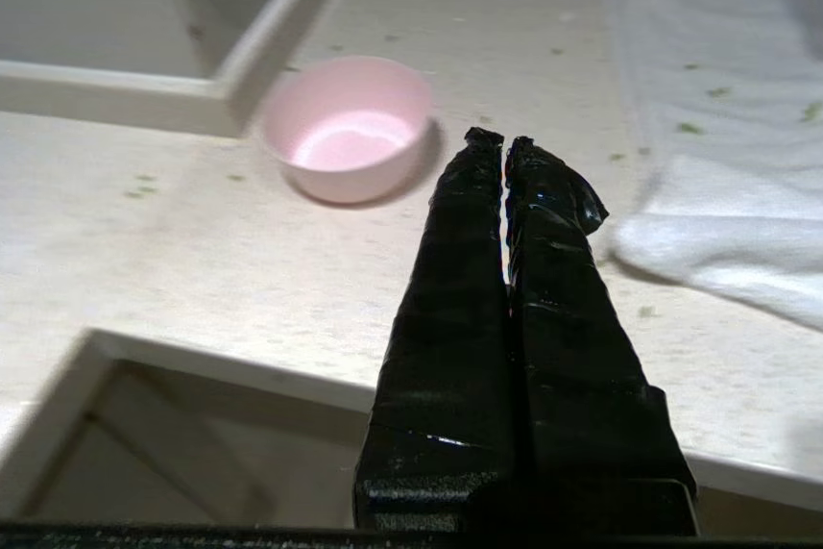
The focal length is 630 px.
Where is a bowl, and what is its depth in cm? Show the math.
Position in the image: (348, 112)
Edge pixels: (263, 129), (426, 129)
Size in the image = 426 − 263 = 163 px
True size ≈ 11.4 cm
Depth = focal length × true size ÷ size in the image = 630 × 11.4 ÷ 163 = 44.1 cm
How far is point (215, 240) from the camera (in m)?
0.418
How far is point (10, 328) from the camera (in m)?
0.387
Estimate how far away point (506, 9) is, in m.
0.581
